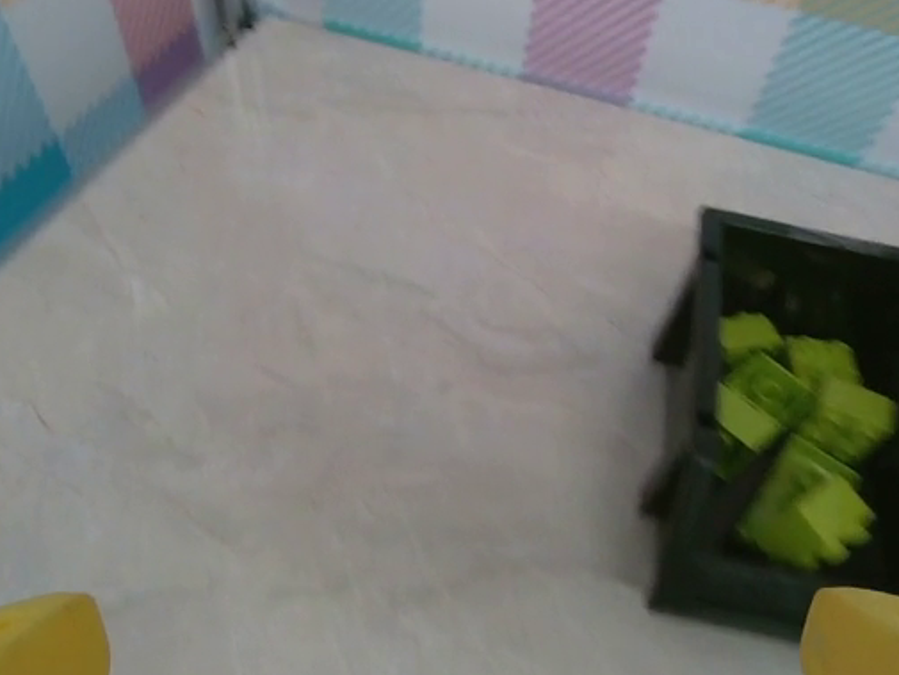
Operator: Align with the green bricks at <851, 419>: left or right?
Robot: right
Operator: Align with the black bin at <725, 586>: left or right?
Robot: right
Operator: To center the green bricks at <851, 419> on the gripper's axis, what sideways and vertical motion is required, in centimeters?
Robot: right: 19; down: 9
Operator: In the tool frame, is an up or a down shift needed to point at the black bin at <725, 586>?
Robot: down
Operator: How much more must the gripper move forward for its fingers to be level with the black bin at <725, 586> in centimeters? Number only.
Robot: 13
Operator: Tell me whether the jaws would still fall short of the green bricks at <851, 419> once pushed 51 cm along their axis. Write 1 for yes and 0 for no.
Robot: 0
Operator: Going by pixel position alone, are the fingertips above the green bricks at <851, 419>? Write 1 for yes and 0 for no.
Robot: 0
